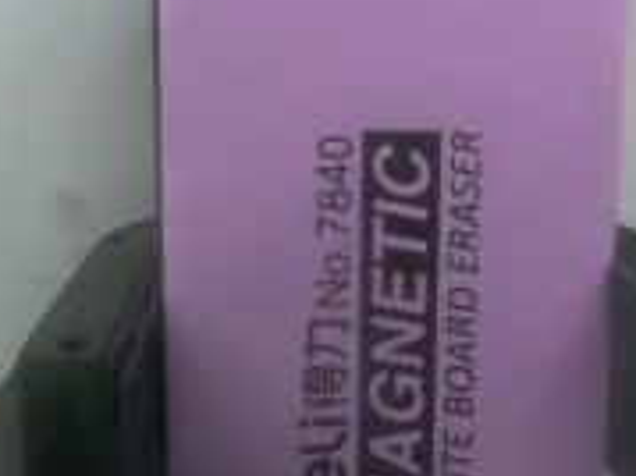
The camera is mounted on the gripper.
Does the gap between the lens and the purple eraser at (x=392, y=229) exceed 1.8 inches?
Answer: yes
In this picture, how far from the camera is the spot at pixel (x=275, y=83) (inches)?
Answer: 3.2
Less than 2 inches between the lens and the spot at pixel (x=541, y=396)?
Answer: no
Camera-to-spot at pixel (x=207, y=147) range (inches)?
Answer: 3.2
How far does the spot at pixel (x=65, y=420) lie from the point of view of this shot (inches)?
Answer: 2.8
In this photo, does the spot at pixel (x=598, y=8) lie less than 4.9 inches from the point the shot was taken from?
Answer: yes
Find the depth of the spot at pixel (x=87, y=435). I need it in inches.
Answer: 2.8
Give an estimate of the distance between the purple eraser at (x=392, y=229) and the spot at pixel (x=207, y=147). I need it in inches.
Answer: 0.8
